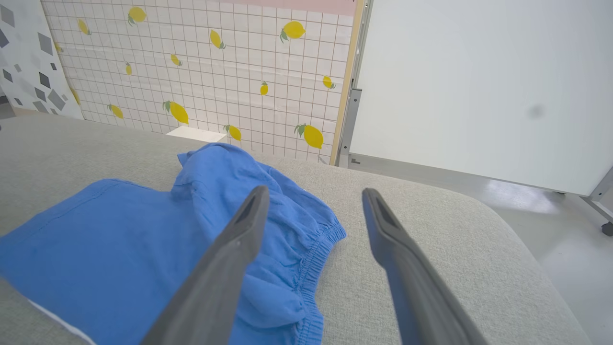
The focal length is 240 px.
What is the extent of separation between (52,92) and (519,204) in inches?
90.28

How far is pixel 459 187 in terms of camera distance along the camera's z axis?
1.122 metres

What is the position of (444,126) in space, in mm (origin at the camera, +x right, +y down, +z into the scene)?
(572, -179, 976)

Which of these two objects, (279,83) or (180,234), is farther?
(279,83)

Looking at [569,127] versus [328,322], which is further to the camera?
[569,127]

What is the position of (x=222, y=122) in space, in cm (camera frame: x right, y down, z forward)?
(-34.9, -19.9, 100.1)

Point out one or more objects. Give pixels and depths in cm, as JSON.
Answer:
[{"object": "shorts", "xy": [119, 248], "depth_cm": 22.8}]

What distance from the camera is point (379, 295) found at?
226mm

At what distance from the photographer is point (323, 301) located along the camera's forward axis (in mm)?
217

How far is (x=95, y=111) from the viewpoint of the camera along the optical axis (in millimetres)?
1123

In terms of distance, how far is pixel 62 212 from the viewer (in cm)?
23.9

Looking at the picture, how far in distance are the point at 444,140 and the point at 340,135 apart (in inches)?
17.91

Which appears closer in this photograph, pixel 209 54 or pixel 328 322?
pixel 328 322

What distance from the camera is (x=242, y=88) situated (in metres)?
0.908

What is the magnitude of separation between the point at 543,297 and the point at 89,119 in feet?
5.478

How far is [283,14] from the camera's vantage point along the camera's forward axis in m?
0.757

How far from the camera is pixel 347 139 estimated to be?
104.6 centimetres

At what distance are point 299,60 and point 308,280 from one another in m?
0.774
